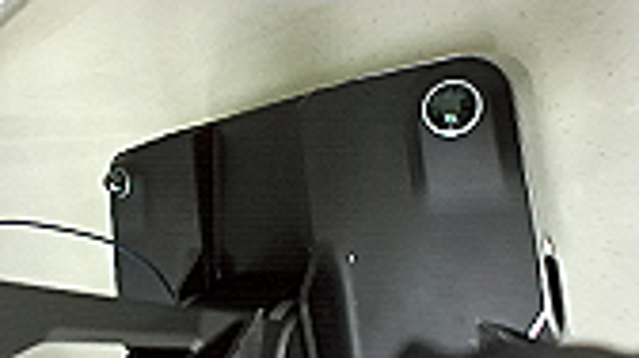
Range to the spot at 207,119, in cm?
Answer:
86.4 cm.
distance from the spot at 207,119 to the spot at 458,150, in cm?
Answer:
68.4 cm.
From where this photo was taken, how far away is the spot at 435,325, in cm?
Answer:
35.0 cm.
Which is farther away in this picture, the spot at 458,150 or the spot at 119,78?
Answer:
The spot at 119,78.
